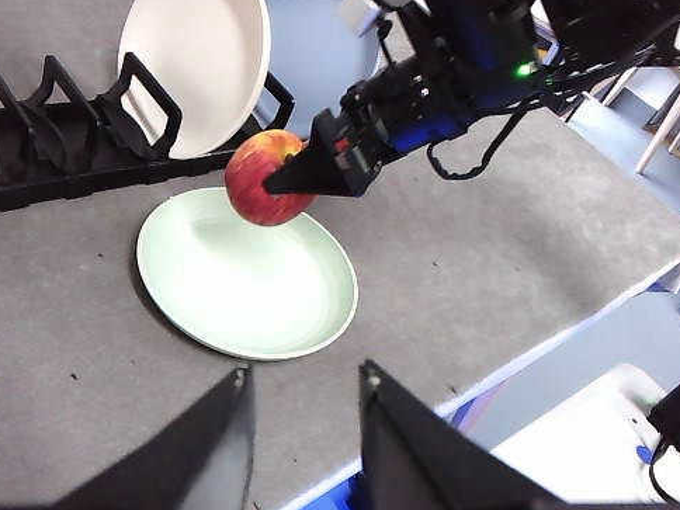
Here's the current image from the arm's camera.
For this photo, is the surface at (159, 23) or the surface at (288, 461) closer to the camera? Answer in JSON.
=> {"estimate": "surface at (288, 461)"}
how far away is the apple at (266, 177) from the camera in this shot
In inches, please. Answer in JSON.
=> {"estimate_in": 19.7}
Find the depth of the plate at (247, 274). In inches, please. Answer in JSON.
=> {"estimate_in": 22.5}
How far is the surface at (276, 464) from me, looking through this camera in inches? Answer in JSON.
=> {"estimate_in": 18.1}
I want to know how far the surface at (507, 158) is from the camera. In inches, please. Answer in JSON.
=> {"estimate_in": 36.3}
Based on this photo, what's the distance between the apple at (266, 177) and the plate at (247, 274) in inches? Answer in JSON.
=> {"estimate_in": 4.3}
